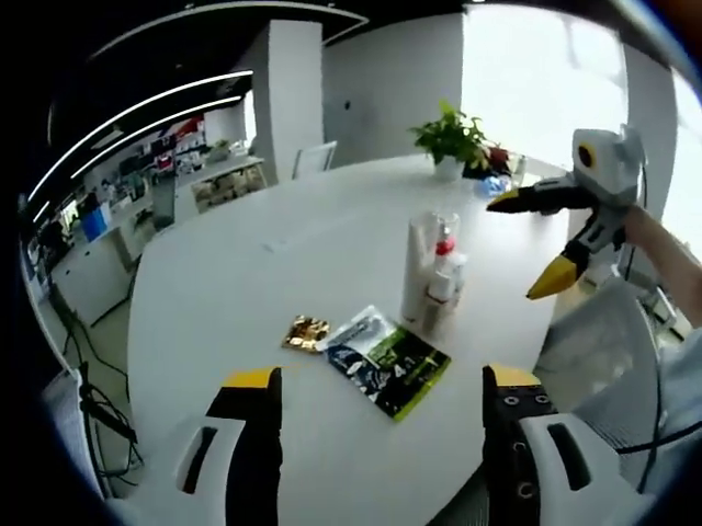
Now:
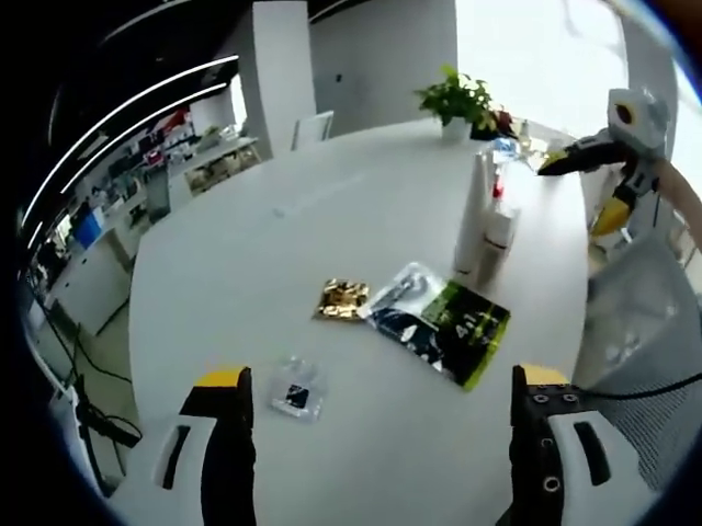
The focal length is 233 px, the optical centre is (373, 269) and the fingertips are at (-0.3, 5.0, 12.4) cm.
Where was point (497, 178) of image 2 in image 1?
[445, 235]
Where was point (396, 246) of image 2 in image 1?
[366, 289]
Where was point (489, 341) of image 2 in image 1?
[424, 382]
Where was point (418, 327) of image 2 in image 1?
[363, 363]
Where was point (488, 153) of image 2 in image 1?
[428, 219]
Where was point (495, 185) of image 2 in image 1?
[440, 244]
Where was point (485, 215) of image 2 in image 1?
[425, 273]
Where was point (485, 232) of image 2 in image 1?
[427, 288]
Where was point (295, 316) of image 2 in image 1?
[265, 343]
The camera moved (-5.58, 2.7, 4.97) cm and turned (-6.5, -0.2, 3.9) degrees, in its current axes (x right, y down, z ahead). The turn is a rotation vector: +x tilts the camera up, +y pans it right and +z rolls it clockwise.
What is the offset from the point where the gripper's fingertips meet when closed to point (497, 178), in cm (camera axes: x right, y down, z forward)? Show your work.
In image 1: (445, 235)
Lens distortion: too large to triangulate
Depth ~ 23.1 cm
Right of the camera ~ 14.6 cm
Down from the camera ~ -10.8 cm
From the fingertips = (right, down, depth) - fingertips = (14.6, -10.8, 23.1) - (-0.3, 5.0, 12.4) = (14.9, -15.8, 10.7) cm
Would the fingertips close on that exact spot? no
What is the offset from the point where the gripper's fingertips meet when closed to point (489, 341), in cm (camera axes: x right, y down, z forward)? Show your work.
In image 1: (424, 382)
Lens distortion: too large to triangulate
Depth ~ 23.2 cm
Right of the camera ~ 13.2 cm
Down from the camera ~ 8.2 cm
From the fingertips = (right, down, depth) - fingertips = (13.2, 8.2, 23.2) - (-0.3, 5.0, 12.4) = (13.5, 3.2, 10.8) cm
Would the fingertips close on that exact spot? no
